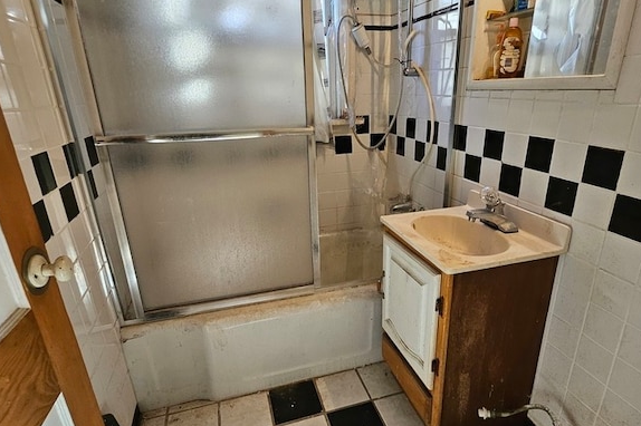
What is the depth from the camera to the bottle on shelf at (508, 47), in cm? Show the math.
Edges: (514, 16), (504, 78)
Actual size across the line of sight ~ 23.0 cm
Size in the image = sqrt((514 - 504)**2 + (78 - 16)**2) = 63 px
Focal length ~ 380 px
Distance from the camera = focal length * actual size / size in the image = 380 * 23.0 / 63 = 138.7 cm
